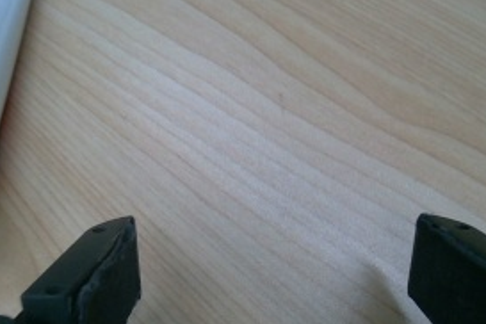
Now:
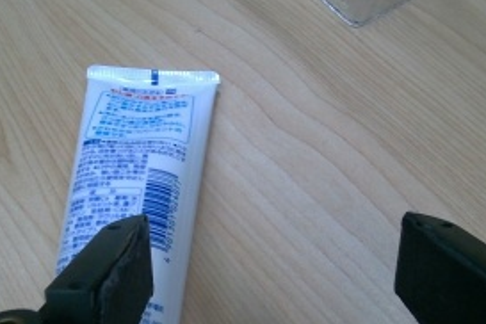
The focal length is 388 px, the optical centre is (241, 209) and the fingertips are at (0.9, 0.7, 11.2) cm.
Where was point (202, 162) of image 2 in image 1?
[19, 22]
